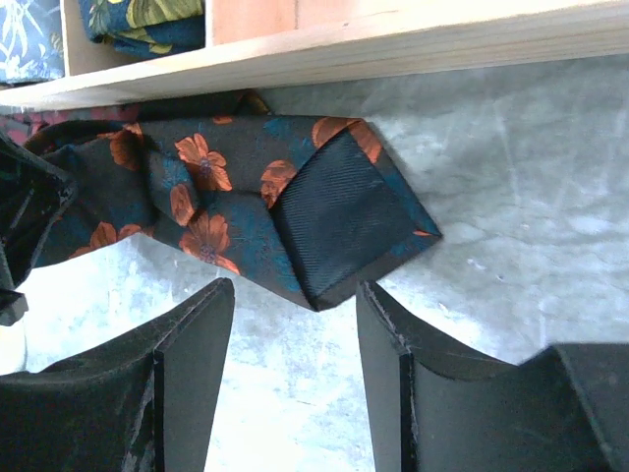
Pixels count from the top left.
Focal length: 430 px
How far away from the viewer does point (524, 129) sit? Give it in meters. 0.136 m
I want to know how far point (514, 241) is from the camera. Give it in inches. 5.6 in
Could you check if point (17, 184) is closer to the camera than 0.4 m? Yes
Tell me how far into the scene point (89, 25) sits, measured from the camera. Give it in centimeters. 17.4 cm
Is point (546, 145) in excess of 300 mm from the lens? No
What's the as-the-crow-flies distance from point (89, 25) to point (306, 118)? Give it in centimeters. 9.8 cm
